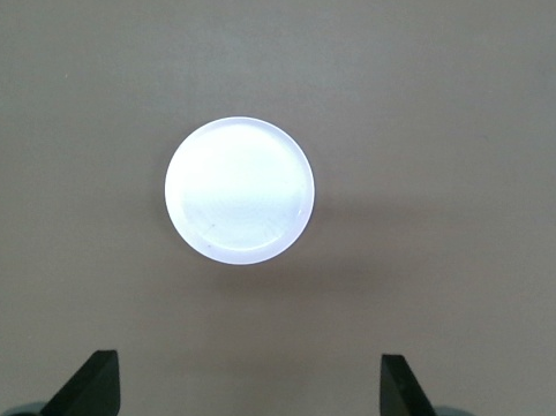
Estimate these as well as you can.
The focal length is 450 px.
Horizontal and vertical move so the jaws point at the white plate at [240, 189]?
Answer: Adjust 3.9 cm to the left and 2.9 cm up.
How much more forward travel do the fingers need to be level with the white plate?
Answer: 40.8 cm ahead.
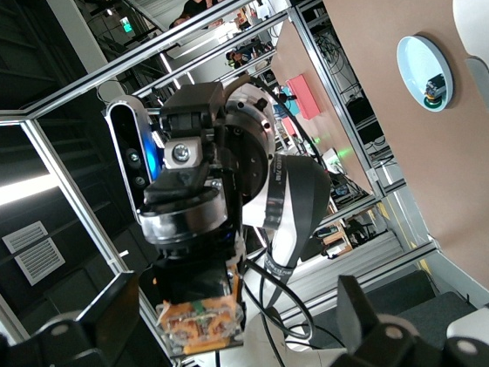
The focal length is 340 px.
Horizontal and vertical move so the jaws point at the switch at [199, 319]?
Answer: Adjust 2.6 cm to the left and 3.8 cm down.
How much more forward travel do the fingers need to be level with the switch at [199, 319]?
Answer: 3.0 cm ahead.
